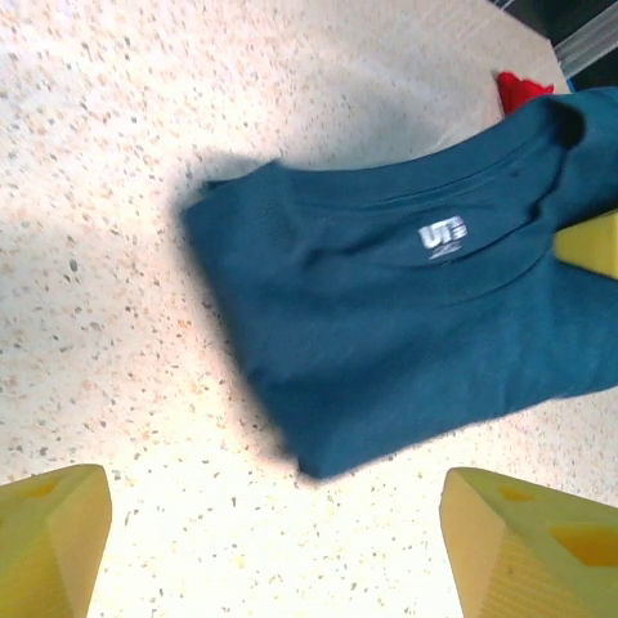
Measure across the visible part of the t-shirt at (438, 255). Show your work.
Physical size ~ 13.5 cm
Edges: (408, 161), (490, 417)
Size in pixels = sqrt((490 - 408)**2 + (417 - 161)**2) = 269 px
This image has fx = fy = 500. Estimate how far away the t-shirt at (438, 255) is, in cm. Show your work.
Distance from the camera = focal length * physical size / size in pixels = 500 * 13.5 / 269 = 25.1 cm
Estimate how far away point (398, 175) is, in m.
0.245
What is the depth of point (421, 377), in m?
0.231
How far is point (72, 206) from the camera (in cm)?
22.3
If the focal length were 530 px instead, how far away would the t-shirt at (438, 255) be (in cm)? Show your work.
Distance from the camera = focal length * physical size / size in pixels = 530 * 13.5 / 269 = 26.6 cm
